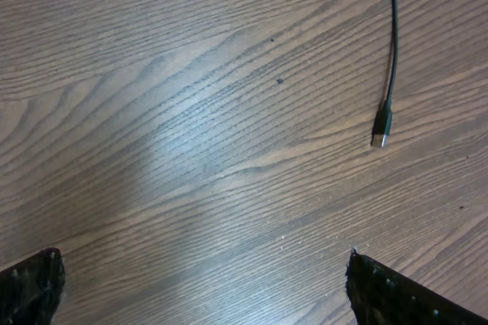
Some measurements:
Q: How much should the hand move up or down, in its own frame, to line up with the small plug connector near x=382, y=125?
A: down by 27 mm
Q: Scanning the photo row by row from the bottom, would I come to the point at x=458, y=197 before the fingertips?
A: no
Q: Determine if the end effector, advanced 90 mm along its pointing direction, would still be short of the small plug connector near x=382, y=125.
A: yes
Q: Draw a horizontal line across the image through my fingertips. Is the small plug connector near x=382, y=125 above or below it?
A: above
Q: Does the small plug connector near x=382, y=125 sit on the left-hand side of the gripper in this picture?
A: no
